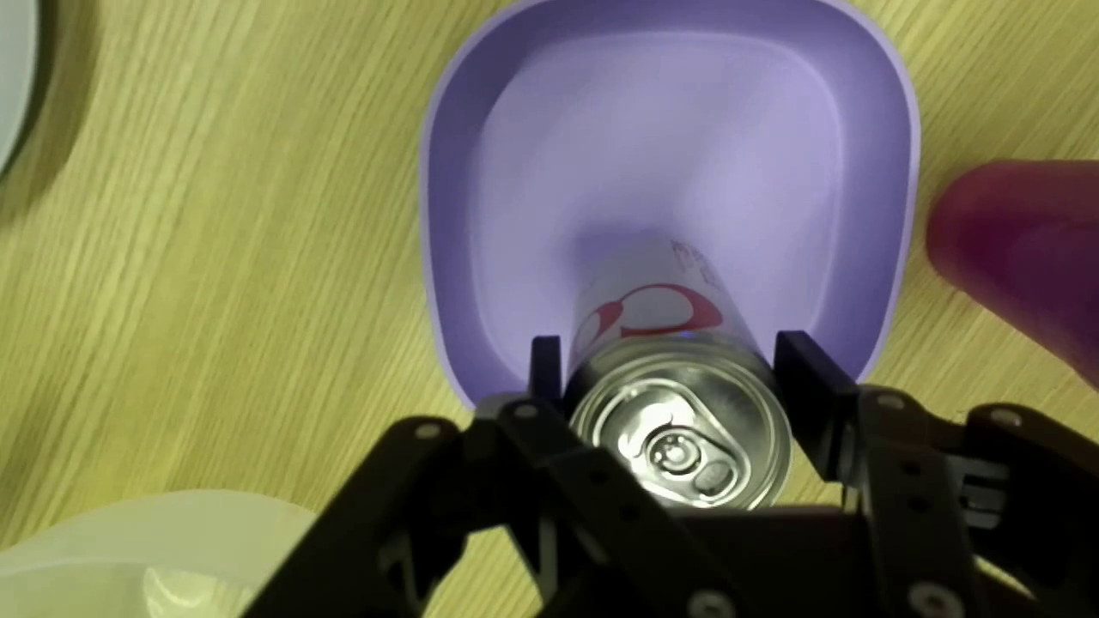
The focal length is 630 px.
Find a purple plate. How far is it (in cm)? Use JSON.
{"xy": [704, 121], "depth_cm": 25.0}
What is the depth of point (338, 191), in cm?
25.4
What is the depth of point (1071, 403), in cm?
30.1
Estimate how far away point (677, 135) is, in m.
0.252
